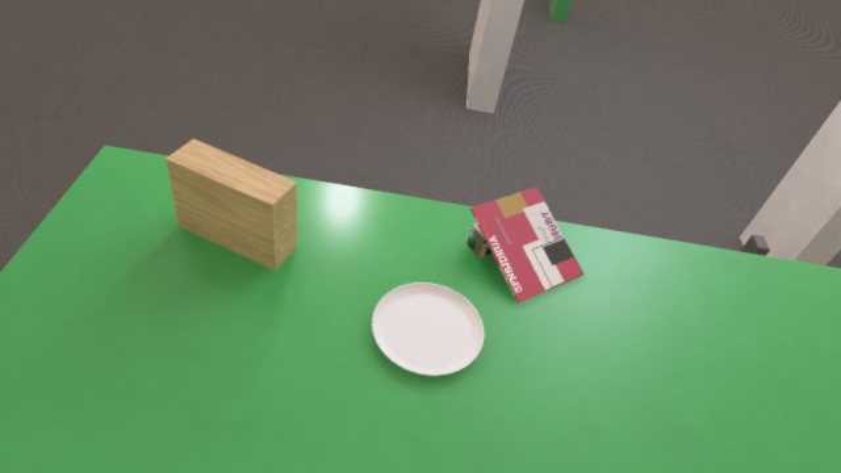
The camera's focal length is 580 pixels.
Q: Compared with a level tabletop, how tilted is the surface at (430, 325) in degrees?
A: 0 deg.
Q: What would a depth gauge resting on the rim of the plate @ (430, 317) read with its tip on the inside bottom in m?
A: 0.007 m.
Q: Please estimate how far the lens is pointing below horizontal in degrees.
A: 44 deg.
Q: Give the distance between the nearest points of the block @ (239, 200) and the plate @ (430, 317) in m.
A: 0.143 m.
